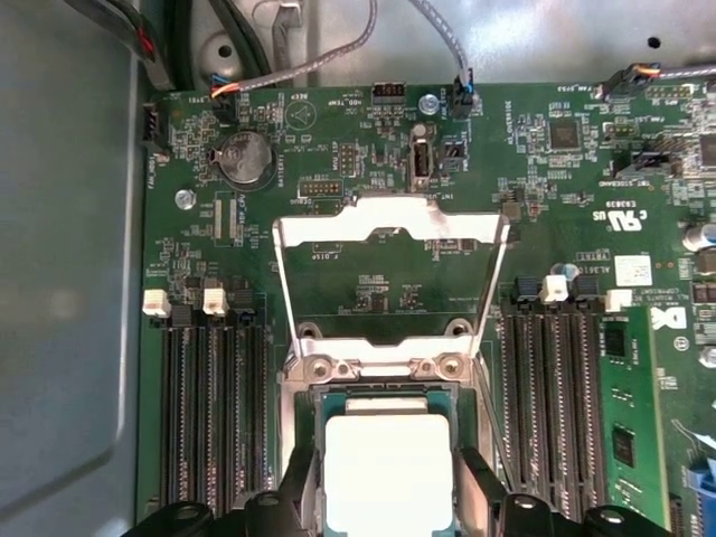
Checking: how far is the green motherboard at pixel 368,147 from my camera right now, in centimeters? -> 17.4 centimetres
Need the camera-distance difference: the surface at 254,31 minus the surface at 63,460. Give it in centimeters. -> 6.8 centimetres
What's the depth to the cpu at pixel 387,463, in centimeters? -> 15.3 centimetres
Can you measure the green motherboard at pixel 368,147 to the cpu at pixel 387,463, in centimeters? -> 11.8 centimetres
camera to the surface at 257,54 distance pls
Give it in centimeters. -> 19.1 centimetres
